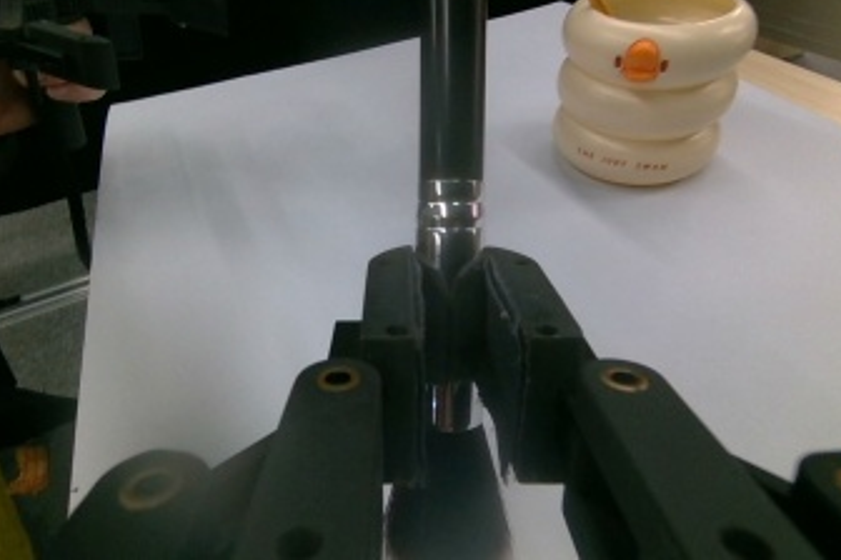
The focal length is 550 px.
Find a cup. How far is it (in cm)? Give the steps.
Position in the image: (649, 78)
Endpoints: (559, 72), (733, 90)
Size in the image = sqrt((733 - 559)**2 + (90 - 72)**2) = 175 px
True size ~ 9.7 cm
Depth = focal length * true size / size in the image = 550 * 9.7 / 175 = 30.5 cm
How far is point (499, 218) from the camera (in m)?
0.332
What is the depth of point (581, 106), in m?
0.328
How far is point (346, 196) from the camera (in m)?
0.367
